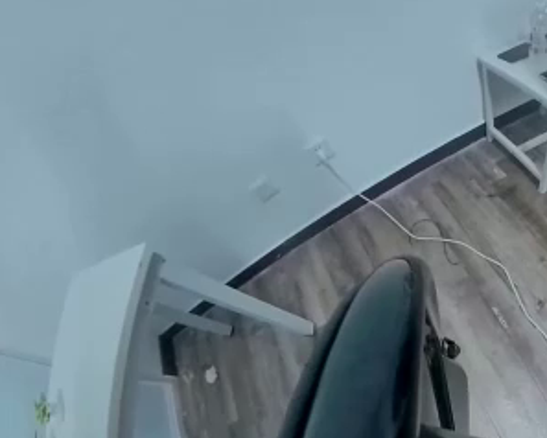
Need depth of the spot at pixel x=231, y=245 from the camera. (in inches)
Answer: 51.6
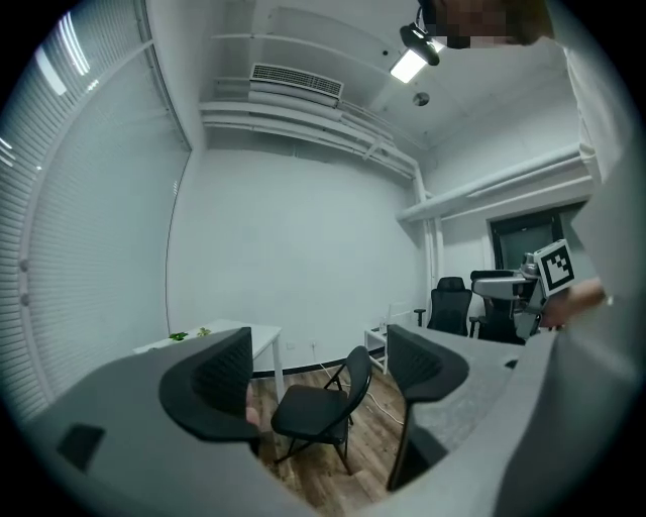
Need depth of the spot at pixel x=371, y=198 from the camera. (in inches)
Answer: 83.0
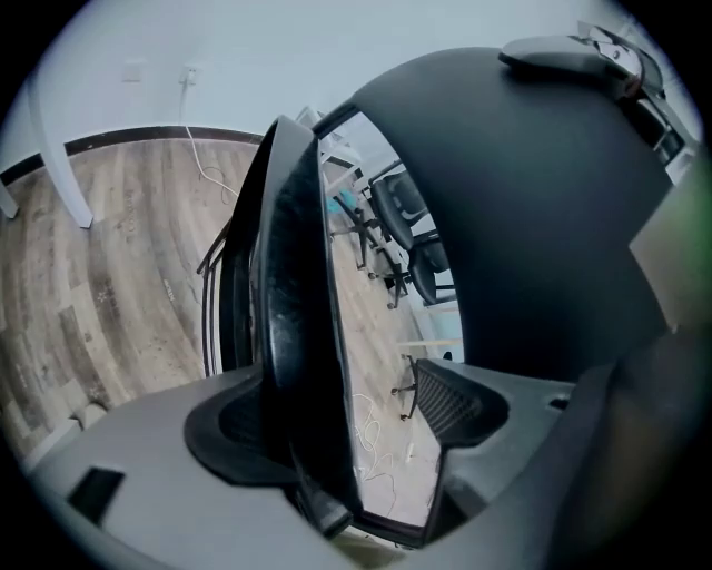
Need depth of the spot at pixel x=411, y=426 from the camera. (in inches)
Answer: 59.2
